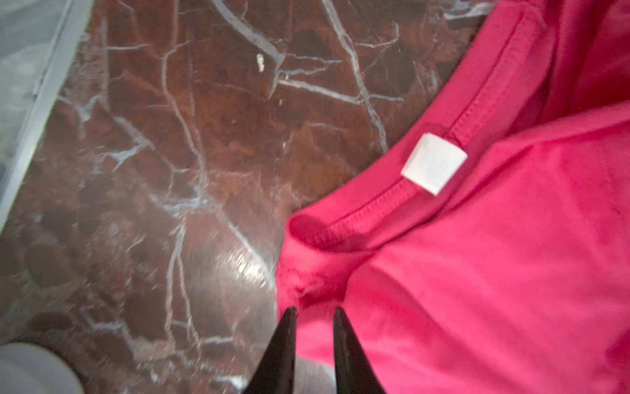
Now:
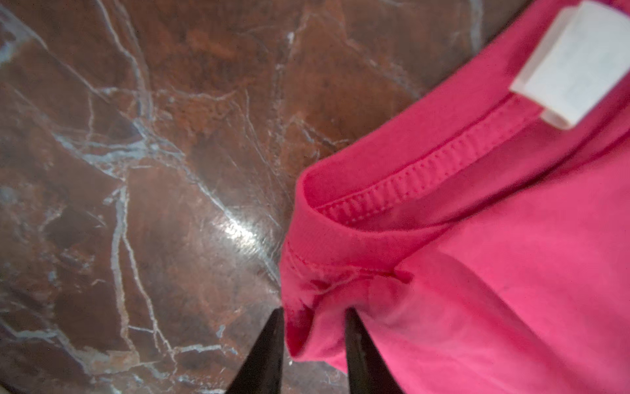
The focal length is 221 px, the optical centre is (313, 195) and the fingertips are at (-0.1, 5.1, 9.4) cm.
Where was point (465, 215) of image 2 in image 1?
[385, 243]
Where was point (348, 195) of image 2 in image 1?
[318, 231]
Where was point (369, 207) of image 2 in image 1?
[330, 238]
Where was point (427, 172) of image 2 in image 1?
[363, 217]
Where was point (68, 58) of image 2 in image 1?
[164, 154]
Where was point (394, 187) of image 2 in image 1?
[344, 226]
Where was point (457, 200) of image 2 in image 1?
[383, 237]
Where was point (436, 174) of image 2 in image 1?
[368, 219]
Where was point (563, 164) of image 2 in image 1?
[438, 213]
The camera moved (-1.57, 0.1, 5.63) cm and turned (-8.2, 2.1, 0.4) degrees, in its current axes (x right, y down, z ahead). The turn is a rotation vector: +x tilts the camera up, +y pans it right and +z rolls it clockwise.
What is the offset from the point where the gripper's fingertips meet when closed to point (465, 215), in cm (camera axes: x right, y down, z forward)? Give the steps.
In image 1: (385, 243)
Lens distortion: small
Without the rotation = (385, 243) rotated by (8.2, -2.1, -0.4) degrees = (375, 210)
Parallax in x = 375 − 465 = -90 px
Pixels from centre = 375 − 313 = 62 px
Depth = (focal length × move right − pixels from centre × move ahead) ÷ parallax = (221 × (-1.57) − 62 × 5.63) ÷ (-90) = (-346.97 − 349.06) ÷ (-90) = -696.03 ÷ (-90) = 7.7 cm
Right of the camera = (x − centre x) × depth ÷ focal length = (465 − 313) × 7.7 ÷ 221 = 5.3 cm
Down from the camera = (y − centre y) × depth ÷ focal length = (215 − 195) × 7.7 ÷ 221 = 0.7 cm
Offset = (right, down, depth) − fingertips = (5.3, 0.7, 7.7) − (-0.1, 5.1, 9.4) = (5.4, -4.4, -1.7) cm
Between the fingers? no
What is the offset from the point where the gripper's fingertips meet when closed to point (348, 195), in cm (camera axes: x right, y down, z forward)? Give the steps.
In image 1: (318, 231)
Lens distortion: small
Without the rotation = (318, 231) rotated by (8.2, -2.1, -0.4) degrees = (310, 199)
Parallax in x = 310 − 348 = -38 px
Pixels from centre = 310 − 313 = -3 px
Depth = (focal length × move right − pixels from centre × move ahead) ÷ parallax = (221 × (-1.57) − (-3) × 5.63) ÷ (-38) = (-346.97 − (-16.89)) ÷ (-38) = -330.08 ÷ (-38) = 8.7 cm
Right of the camera = (x − centre x) × depth ÷ focal length = (348 − 313) × 8.7 ÷ 221 = 1.4 cm
Down from the camera = (y − centre y) × depth ÷ focal length = (195 − 195) × 8.7 ÷ 221 = 0.0 cm
Offset = (right, down, depth) − fingertips = (1.4, 0.0, 8.7) − (-0.1, 5.1, 9.4) = (1.5, -5.1, -0.7) cm
Between the fingers? no
